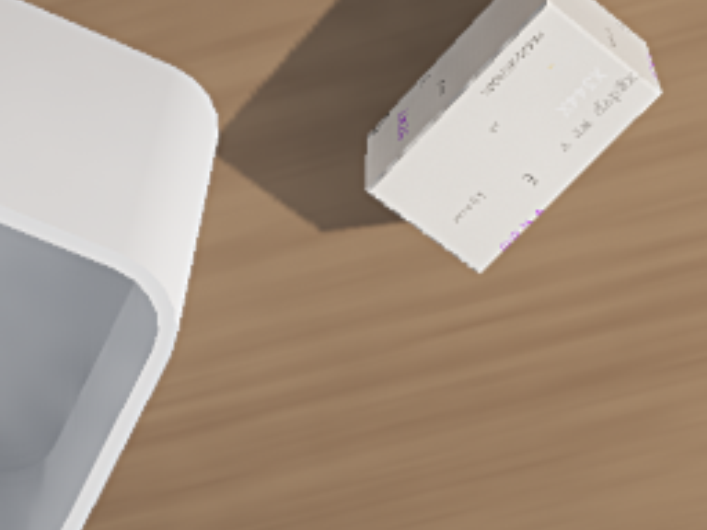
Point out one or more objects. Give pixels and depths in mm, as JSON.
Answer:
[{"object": "box", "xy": [509, 114], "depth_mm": 374}]

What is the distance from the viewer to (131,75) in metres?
0.39

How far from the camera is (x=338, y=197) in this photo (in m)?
0.42

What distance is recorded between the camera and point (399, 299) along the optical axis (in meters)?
0.43

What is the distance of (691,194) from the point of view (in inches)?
16.38

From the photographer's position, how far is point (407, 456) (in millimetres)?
459
